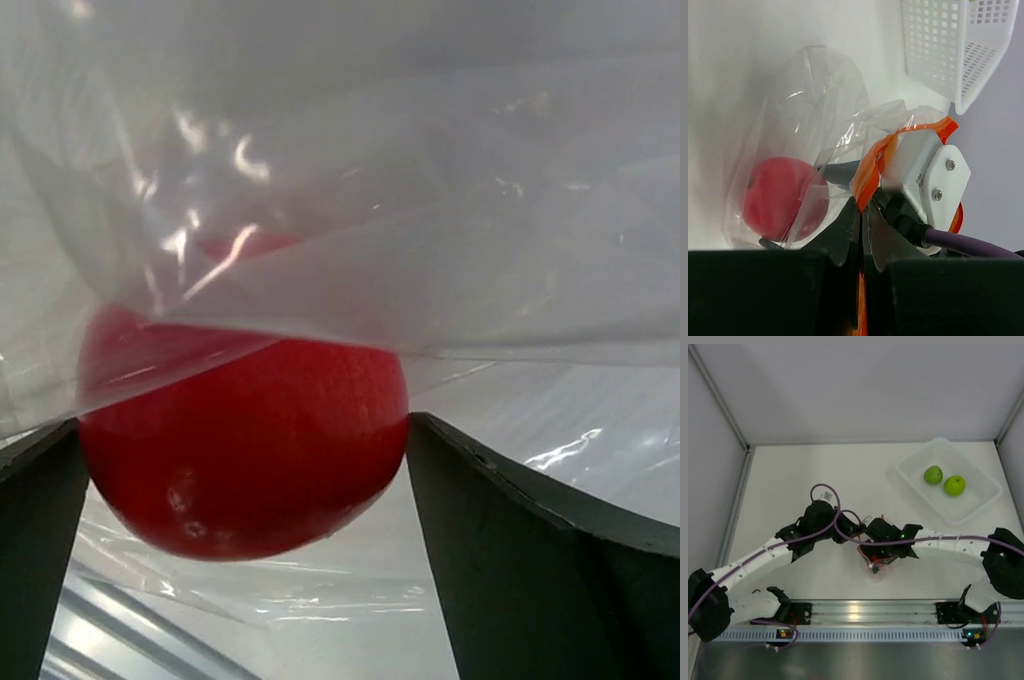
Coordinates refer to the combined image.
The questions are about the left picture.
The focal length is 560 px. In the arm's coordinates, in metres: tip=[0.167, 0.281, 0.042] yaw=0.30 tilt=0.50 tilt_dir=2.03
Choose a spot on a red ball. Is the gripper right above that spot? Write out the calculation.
Red ball: pixel (247, 453)
Where the gripper would land: (246, 420)
Gap right in the image ≈ 0.003 m
Gap up in the image ≈ 0.011 m (measured in the arm's xy plane; from this camera angle, the point appears below the landing spot)
Image right, in the arm's axes = (cos(yaw), sin(yaw)) = (cos(0.30), sin(0.30)) = (0.955, 0.296)
Image up, in the arm's axes = (-sin(yaw), cos(yaw)) = (-0.296, 0.955)
Move = gap right × image right + gap up × image up = 0.003 × (0.955, 0.296) + 0.011 × (-0.296, 0.955) = (0.000, 0.011) m
New position = tip + move = (0.167, 0.281) + (0.000, 0.011) = (0.167, 0.292) m
Distance to move = √(0.000² + 0.011²) = 0.011 m
Lined up (within 0.02 m)? 0.011 < 0.02, so yes
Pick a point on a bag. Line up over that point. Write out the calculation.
Bag: pixel (375, 171)
Where the gripper would land: (246, 420)
Gap right in the image ≈ 0.032 m
Gap up in the image ≈ 0.062 m
Image right, in the arm's axes = (cos(yaw), sin(yaw)) = (cos(0.30), sin(0.30)) = (0.955, 0.296)
Image up, in the arm's axes = (-sin(yaw), cos(yaw)) = (-0.296, 0.955)
Move = gap right × image right + gap up × image up = 0.032 × (0.955, 0.296) + 0.062 × (-0.296, 0.955) = (0.012, 0.069) m
New position = tip + move = (0.167, 0.281) + (0.012, 0.069) = (0.179, 0.350) m
Distance to move = √(0.012² + 0.069²) = 0.070 m
Lined up to begin with (within 0.02 m)? 0.070 ≥ 0.02, so no
